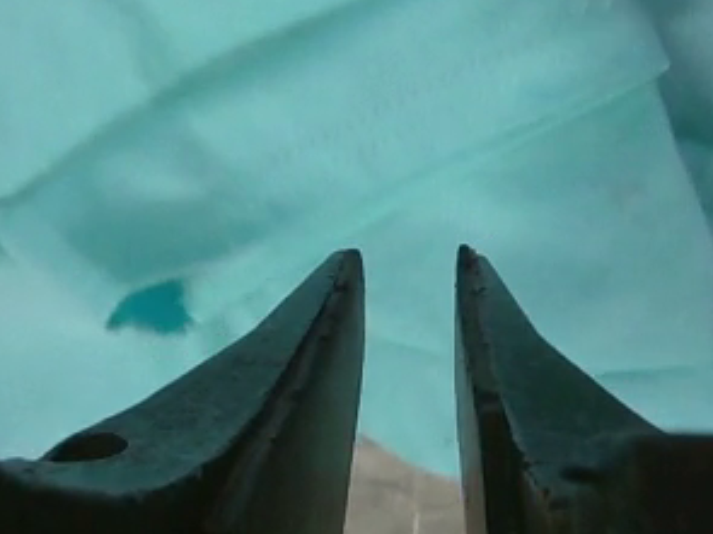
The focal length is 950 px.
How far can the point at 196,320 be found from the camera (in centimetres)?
26.5

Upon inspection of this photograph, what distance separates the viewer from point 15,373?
29.2cm

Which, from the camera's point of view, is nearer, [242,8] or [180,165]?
[242,8]

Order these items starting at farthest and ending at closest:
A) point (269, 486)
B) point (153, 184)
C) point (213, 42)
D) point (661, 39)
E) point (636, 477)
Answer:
point (153, 184), point (213, 42), point (661, 39), point (269, 486), point (636, 477)

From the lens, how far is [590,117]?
0.210 meters

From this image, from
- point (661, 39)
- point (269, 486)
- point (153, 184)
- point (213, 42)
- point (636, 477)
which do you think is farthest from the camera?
point (153, 184)

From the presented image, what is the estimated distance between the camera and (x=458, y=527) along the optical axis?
0.290 metres

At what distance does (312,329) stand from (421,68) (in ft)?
0.381

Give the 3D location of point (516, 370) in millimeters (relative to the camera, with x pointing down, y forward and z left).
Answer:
(10, 97, -16)

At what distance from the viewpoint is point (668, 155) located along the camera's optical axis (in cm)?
19.8

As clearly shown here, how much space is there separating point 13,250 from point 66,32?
6.8 centimetres

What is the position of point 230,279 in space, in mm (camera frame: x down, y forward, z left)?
(3, 257, 33)

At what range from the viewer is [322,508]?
0.126 meters

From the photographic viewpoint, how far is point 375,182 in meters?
0.235

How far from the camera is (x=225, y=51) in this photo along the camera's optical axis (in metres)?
0.224

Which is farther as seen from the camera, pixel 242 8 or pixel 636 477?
pixel 242 8

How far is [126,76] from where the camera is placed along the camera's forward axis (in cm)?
23.3

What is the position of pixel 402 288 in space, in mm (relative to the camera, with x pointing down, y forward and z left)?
(5, 248, -12)

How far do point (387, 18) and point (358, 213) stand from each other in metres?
0.052

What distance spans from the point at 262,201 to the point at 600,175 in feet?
0.283

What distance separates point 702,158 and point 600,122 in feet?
0.078

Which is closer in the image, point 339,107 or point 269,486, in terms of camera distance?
point 269,486

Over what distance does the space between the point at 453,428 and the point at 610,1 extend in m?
0.126
